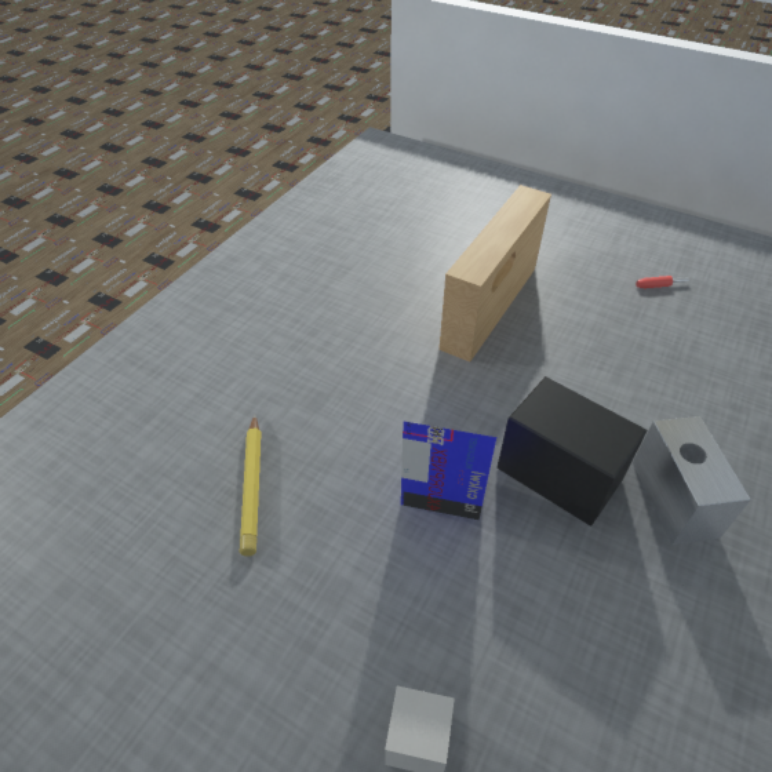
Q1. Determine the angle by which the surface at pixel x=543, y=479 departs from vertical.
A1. About 0°.

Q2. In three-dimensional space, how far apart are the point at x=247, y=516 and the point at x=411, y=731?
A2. About 17 cm.

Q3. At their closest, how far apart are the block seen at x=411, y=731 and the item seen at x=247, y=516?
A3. About 12 cm.

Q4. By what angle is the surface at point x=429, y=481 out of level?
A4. About 90°.

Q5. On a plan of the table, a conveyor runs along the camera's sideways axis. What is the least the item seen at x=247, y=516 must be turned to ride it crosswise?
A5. About 6°.

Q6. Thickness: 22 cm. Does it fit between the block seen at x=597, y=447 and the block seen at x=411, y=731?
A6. No.

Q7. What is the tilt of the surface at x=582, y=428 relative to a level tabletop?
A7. About 0°.

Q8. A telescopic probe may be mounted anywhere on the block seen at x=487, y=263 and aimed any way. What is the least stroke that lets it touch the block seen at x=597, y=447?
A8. About 8 cm.

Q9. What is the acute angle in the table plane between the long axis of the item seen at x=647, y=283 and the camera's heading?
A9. About 82°.

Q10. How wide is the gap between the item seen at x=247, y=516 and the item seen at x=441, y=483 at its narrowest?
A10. About 10 cm.

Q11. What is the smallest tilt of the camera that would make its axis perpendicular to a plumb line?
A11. About 48°.

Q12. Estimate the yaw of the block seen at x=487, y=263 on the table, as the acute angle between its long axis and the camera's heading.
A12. About 31°.

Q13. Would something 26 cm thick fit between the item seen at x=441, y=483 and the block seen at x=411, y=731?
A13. No.

